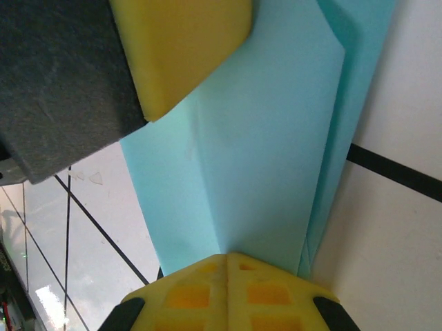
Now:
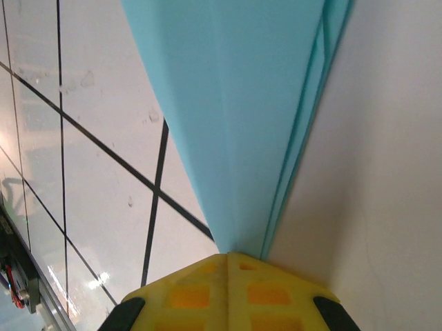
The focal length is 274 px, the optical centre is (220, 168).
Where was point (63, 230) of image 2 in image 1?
[64, 288]
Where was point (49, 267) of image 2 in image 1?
[46, 311]
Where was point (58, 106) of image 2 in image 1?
[66, 185]
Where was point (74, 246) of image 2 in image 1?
[73, 303]
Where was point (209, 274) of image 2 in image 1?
on the gripper
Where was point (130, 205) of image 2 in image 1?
hidden
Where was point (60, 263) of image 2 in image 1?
[58, 312]
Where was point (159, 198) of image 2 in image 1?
hidden
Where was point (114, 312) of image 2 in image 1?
on the gripper
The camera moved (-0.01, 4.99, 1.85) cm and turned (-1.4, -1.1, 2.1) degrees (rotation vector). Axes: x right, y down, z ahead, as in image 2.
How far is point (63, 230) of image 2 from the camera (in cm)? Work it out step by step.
In image 1: (64, 288)
Lens distortion: small
Without the rotation = (64, 288) rotated by (1.4, 1.1, -2.1) degrees = (77, 284)
Shift in y = 284 - 230 = 54 px
Pixels from centre = 284 - 168 = 116 px
Depth = (focal length * move down - pixels from centre * move ahead) / shift = (274 * 4.99 - 116 * 1.85) / 54 = (1367.26 - 214.6) / 54 = 1152.66 / 54 = 21.3 cm
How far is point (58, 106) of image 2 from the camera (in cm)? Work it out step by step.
In image 1: (66, 185)
Lens distortion: small
Without the rotation = (66, 185) rotated by (1.4, 1.1, -2.1) degrees = (74, 184)
Shift in y = 184 - 106 = 78 px
Pixels from centre = 184 - 168 = 16 px
Depth = (focal length * move down - pixels from centre * move ahead) / shift = (274 * 4.99 - 16 * 1.85) / 78 = (1367.26 - 29.6) / 78 = 1337.66 / 78 = 17.1 cm
